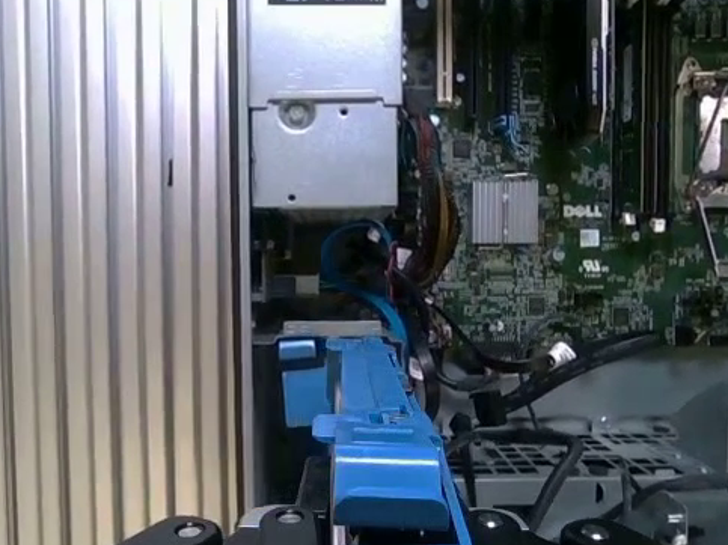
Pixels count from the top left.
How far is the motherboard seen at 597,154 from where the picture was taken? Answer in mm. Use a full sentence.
Along the camera's viewing axis, the motherboard seen at 597,154 is 410mm out.

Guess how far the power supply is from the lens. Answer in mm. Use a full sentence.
From where the picture was taken, the power supply is about 255mm away.

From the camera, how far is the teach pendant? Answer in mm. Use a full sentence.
The camera can't see the teach pendant from here.

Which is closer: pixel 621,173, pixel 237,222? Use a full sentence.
Of the two, pixel 621,173 and pixel 237,222, the one nearest the camera is pixel 237,222.

